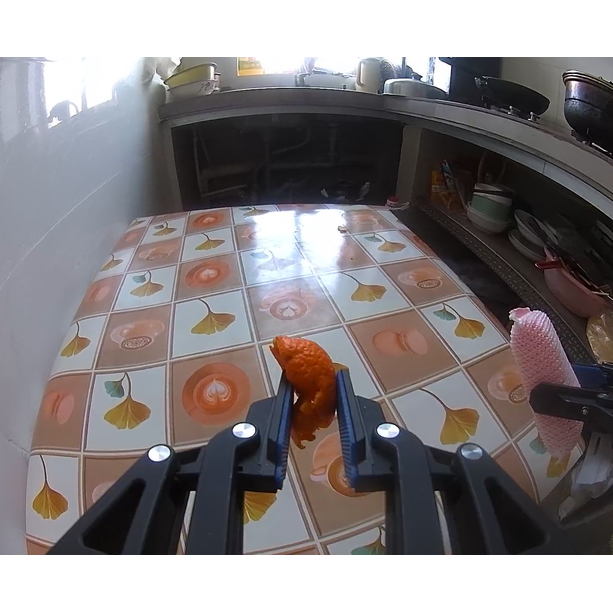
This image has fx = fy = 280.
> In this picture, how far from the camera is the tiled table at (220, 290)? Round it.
About 34 cm
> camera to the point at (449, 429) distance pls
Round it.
About 20 cm
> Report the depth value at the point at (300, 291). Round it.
About 34 cm
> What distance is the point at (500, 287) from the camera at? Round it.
About 99 cm
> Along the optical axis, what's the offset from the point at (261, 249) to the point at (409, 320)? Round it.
About -12 cm
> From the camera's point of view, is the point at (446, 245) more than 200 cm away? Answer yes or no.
No
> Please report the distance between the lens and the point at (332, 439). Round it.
About 20 cm
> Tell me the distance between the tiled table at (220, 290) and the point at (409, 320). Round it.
About 24 cm
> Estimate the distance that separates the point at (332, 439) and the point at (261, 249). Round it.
About 31 cm
